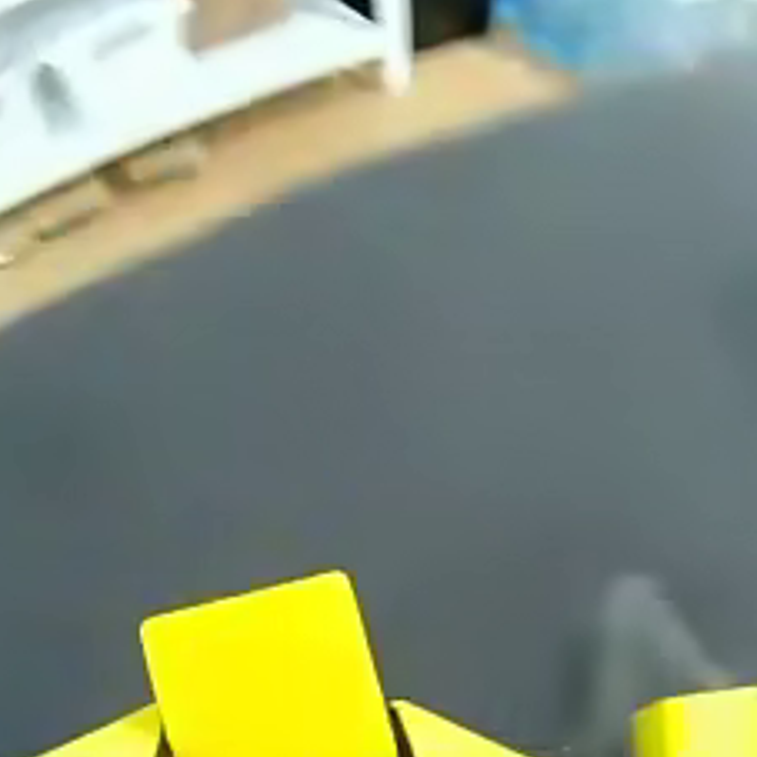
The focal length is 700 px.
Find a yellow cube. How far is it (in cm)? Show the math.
Location: (268, 688)
Edge pixels: (165, 726), (375, 671)
Span in pixels = √((375 - 165)² + (726 - 671)²) = 217 px
Real span ≈ 3.4 cm
Depth = focal length × real span / span in pixels = 700 × 3.4 / 217 = 11.0 cm
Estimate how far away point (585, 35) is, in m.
1.323
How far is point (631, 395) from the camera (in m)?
0.244
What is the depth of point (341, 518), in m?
0.236
